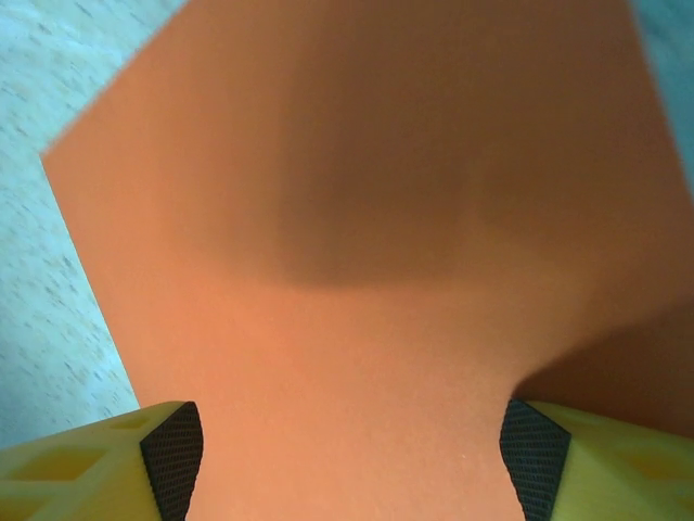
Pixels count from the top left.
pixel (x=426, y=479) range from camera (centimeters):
10.9
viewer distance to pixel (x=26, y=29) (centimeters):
15.5
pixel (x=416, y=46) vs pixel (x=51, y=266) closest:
pixel (x=416, y=46)
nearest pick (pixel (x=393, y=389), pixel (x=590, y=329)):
pixel (x=590, y=329)
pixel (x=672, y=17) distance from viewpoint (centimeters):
6.5
